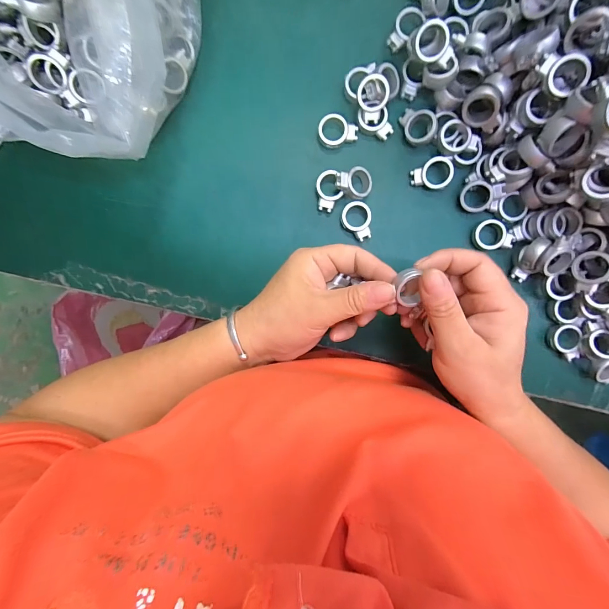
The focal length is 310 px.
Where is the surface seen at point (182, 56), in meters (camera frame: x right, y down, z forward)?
(-0.100, -0.202, 0.257)

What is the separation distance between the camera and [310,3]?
0.887ft

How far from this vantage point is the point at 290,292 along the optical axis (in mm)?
213

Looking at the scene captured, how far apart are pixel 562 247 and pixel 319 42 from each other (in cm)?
26.5

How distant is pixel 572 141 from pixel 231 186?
26.5cm

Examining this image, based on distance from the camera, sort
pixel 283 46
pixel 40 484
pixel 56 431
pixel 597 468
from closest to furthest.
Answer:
pixel 40 484 → pixel 56 431 → pixel 597 468 → pixel 283 46

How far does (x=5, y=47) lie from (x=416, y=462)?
414 millimetres

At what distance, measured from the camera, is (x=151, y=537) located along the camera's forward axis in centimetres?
11.2

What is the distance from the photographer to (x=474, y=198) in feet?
0.913

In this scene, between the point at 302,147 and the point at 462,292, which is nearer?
the point at 462,292

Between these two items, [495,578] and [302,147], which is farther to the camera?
[302,147]

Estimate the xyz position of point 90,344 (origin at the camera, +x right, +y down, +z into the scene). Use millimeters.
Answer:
(-401, 75, 590)

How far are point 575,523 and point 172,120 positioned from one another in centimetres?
38.9

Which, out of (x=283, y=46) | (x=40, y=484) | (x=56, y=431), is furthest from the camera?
(x=283, y=46)

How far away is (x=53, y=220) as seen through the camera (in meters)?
0.292

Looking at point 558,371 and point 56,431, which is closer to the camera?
point 56,431

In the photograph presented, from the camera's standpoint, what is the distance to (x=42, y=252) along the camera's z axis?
29.5cm

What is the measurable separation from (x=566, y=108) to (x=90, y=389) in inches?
15.18

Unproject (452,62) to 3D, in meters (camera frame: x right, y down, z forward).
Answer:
(0.117, -0.191, 0.249)

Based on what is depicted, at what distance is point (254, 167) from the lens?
282 millimetres

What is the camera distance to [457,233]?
0.290 meters

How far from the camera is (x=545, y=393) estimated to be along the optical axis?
297 millimetres

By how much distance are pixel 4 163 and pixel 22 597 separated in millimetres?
349
